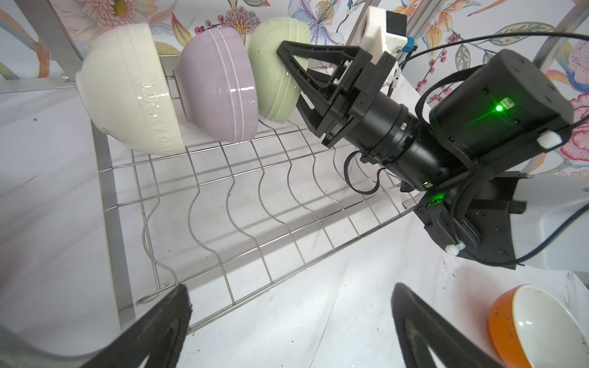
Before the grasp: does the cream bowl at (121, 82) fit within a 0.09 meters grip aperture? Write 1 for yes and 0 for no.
1

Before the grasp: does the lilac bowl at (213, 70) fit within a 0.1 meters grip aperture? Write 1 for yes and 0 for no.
1

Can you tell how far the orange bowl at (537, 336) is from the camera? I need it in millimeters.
294 millimeters

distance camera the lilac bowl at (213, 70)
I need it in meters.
0.187 meters

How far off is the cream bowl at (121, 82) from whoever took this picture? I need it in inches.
6.2 inches

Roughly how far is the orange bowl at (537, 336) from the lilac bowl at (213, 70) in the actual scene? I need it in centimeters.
52.7 centimeters

